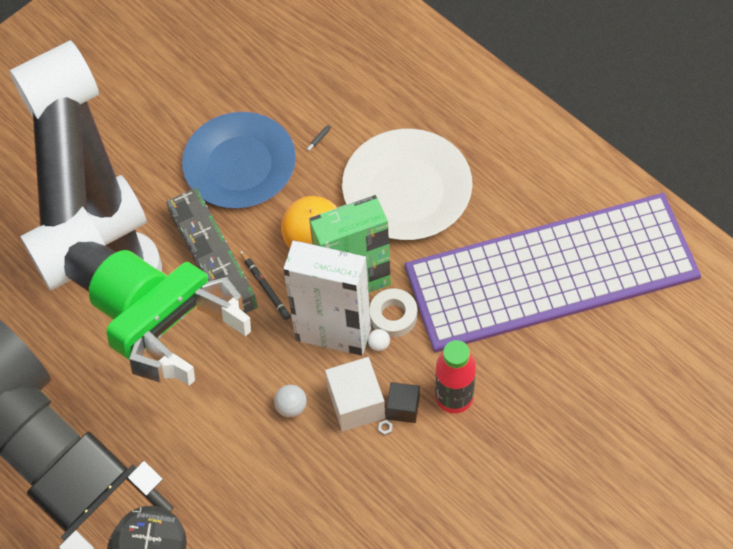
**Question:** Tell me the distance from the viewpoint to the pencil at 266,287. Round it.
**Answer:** 1.9 m.

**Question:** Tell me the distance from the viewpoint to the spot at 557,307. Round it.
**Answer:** 1.9 m.

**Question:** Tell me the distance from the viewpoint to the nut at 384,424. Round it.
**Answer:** 1.9 m.

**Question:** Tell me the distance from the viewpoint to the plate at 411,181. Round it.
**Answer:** 2.0 m.

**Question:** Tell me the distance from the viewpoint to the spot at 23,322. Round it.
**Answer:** 1.9 m.

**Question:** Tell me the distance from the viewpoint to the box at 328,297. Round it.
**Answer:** 1.8 m.

